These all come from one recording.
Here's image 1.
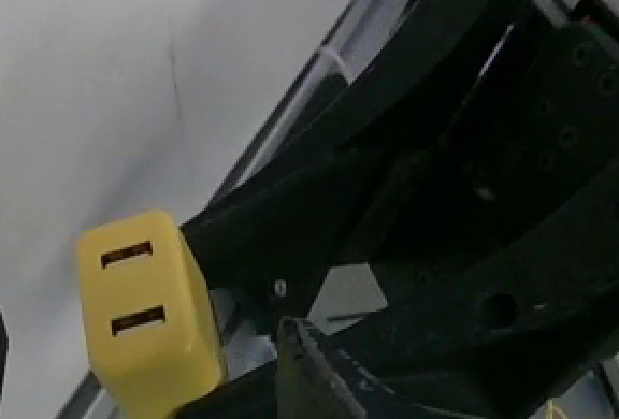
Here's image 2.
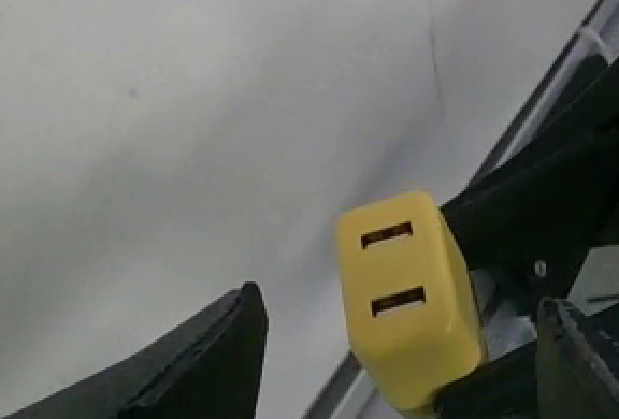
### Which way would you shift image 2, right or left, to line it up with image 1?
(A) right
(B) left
(B) left

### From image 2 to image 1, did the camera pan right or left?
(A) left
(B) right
(B) right

